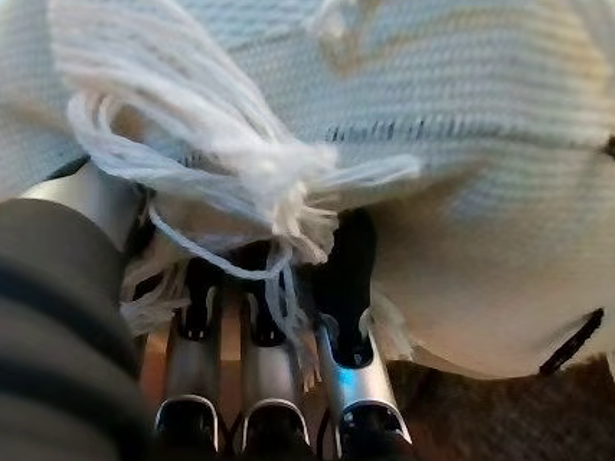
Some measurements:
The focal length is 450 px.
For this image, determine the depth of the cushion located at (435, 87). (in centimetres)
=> The cushion located at (435, 87) is at a depth of 8.2 centimetres.
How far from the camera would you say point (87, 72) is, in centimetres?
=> The depth of point (87, 72) is 7.8 centimetres.
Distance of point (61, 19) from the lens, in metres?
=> Along the camera's viewing axis, point (61, 19) is 0.078 metres out.
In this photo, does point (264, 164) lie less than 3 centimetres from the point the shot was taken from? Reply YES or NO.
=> NO
